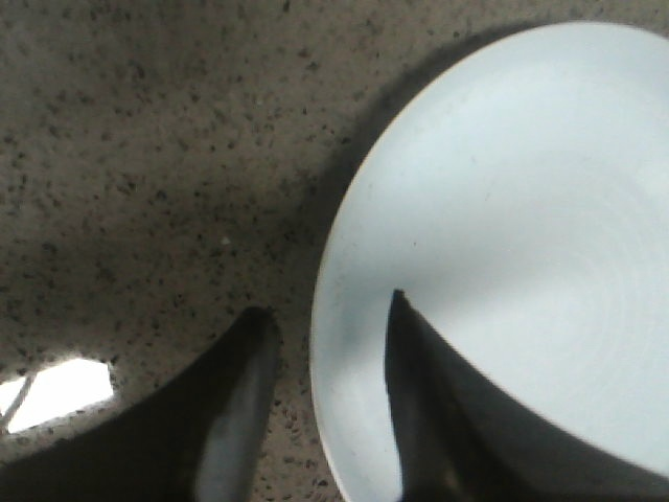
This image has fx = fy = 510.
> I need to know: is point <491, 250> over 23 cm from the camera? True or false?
False
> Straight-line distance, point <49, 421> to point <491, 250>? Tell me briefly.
Around 14.1 cm, point to point.
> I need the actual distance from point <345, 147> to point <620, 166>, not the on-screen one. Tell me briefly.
Roughly 10.0 cm.
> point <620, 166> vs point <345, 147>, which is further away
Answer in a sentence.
Point <620, 166> is the more distant one.
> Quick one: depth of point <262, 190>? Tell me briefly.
Approximately 15.2 cm.
